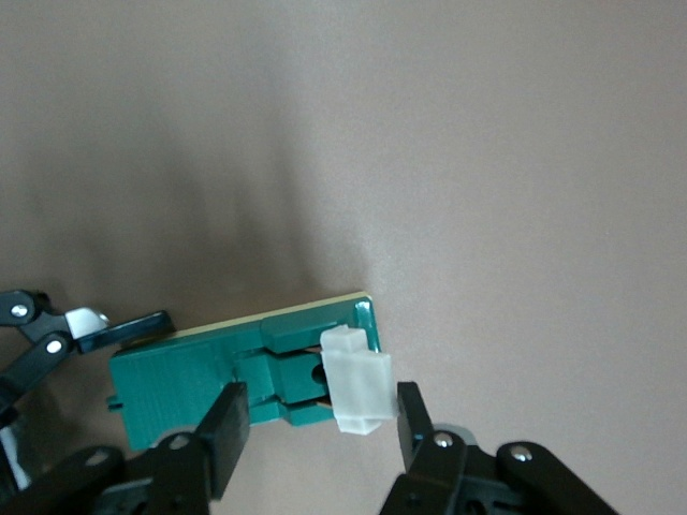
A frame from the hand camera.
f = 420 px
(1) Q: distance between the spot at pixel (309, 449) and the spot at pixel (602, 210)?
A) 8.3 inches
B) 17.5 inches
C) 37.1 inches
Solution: A
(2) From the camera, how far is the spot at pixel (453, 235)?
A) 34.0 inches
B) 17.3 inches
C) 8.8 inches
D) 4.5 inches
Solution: C
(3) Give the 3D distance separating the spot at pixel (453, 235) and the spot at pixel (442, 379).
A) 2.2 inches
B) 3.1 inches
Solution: B
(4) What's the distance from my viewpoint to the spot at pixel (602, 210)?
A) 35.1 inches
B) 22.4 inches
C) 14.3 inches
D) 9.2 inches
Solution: D
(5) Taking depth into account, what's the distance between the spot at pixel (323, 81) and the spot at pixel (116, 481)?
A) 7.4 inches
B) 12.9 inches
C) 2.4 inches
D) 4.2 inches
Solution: A
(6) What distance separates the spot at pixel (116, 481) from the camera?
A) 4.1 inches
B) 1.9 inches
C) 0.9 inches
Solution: A
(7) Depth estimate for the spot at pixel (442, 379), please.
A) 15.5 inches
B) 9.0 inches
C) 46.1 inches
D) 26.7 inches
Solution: B
